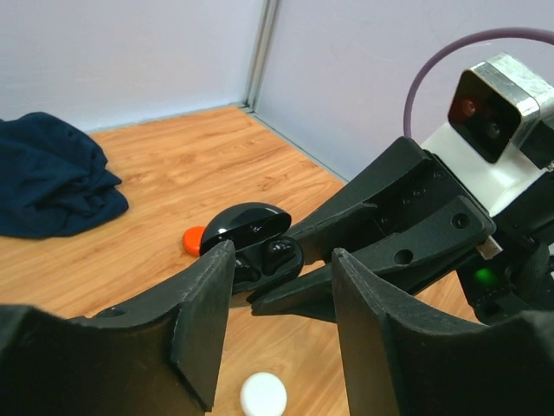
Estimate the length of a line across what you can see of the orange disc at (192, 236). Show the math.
Physical size: about 4.2 cm
Opposite edges: (189, 254), (195, 226)
Apparent size = sqrt((195 - 189)^2 + (254 - 226)^2) = 29 px
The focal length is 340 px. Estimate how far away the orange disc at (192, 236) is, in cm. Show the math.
Depth = focal length * physical size / apparent size = 340 * 4.2 / 29 = 49.2 cm
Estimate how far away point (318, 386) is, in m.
0.388
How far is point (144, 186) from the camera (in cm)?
55.7
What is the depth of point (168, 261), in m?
0.461
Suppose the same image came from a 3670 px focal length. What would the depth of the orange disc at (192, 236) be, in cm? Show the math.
Depth = focal length * physical size / apparent size = 3670 * 4.2 / 29 = 531.5 cm
